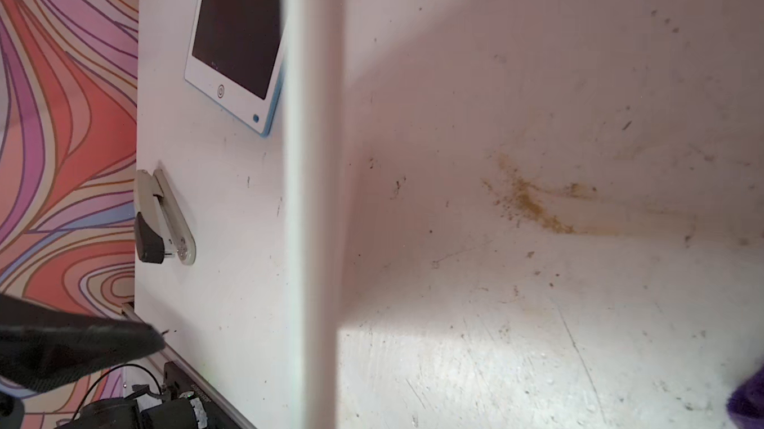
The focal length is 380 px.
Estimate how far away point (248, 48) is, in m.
0.383
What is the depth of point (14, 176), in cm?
55.0
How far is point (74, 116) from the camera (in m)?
0.583
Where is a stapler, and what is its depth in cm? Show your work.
Position in the image: (162, 234)
Endpoints: (135, 219), (182, 215)
Apparent size = sqrt((182 - 135)**2 + (219 - 215)**2) = 47 px
Real size ~ 5.7 cm
Depth = focal length * real size / apparent size = 380 * 5.7 / 47 = 46.1 cm
